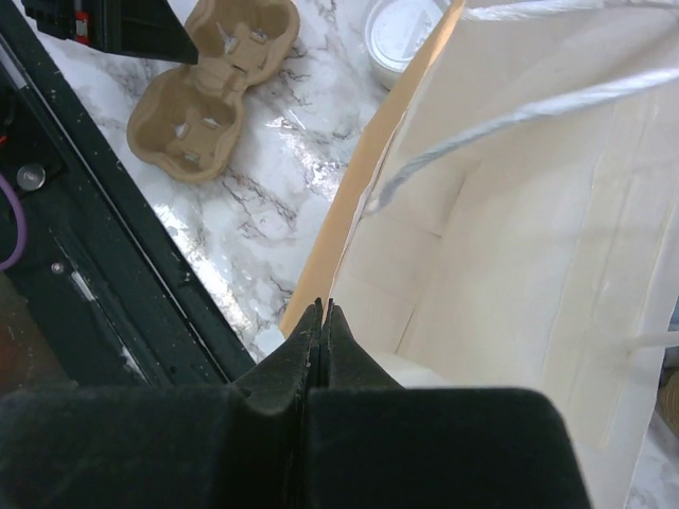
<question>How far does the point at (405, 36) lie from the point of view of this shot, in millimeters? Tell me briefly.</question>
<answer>The estimated depth of the point at (405, 36) from the camera is 401 millimeters.</answer>
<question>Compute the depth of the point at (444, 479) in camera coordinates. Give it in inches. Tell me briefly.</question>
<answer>The point at (444, 479) sits 1.1 inches from the camera.</answer>
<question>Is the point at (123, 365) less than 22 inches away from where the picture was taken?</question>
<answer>Yep</answer>
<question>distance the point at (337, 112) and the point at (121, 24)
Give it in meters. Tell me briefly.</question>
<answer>The Euclidean distance from the point at (337, 112) to the point at (121, 24) measures 0.214 meters.</answer>
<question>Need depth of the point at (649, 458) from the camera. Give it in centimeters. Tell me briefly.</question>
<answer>The range from the camera to the point at (649, 458) is 39.3 centimeters.</answer>
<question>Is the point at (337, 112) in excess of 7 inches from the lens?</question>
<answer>Yep</answer>
